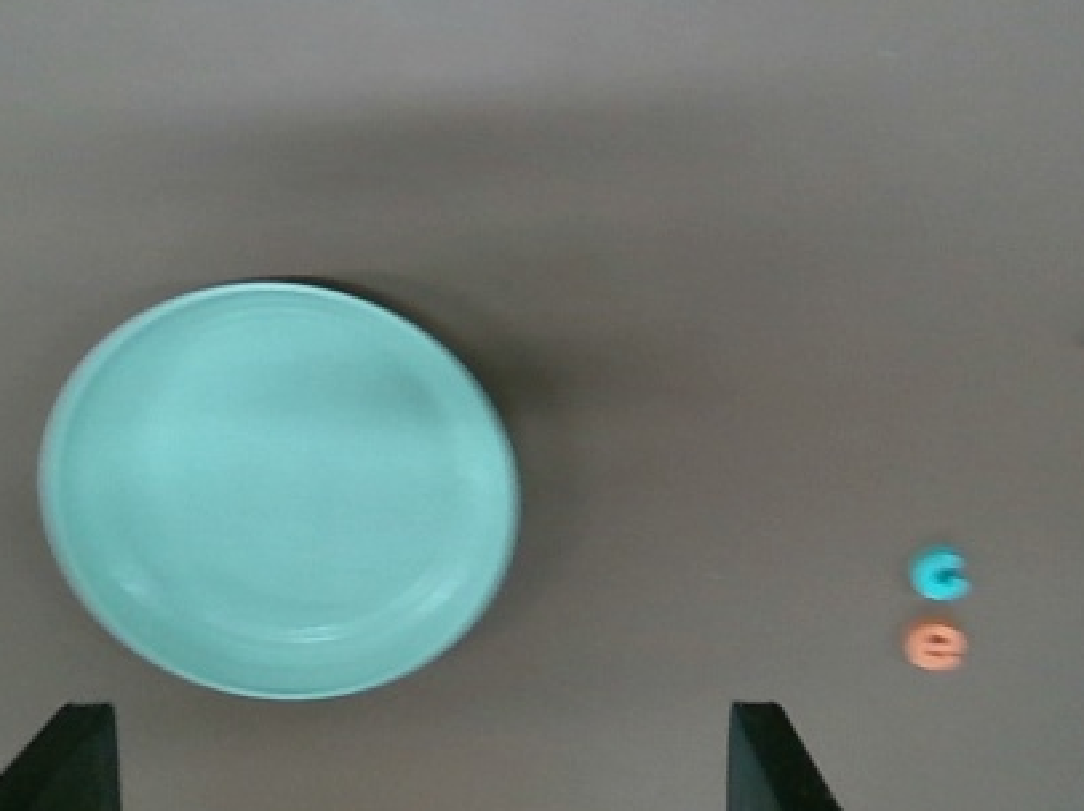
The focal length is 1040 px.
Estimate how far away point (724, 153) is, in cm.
42.5
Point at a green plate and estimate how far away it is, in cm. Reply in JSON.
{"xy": [279, 481], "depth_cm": 46.0}
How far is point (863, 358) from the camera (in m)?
0.455
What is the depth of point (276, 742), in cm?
51.1
